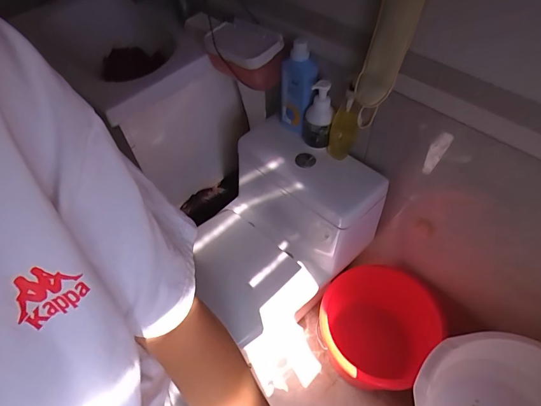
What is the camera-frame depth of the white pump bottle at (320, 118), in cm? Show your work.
Edges: (325, 80), (312, 147)
True size across the line of sight ≈ 18.5 cm
Size in the image = √((325 - 312)² + (147 - 80)²) = 68 px
Focal length ≈ 370 px
Distance = focal length · true size / size in the image = 370 · 18.5 / 68 = 100.7 cm
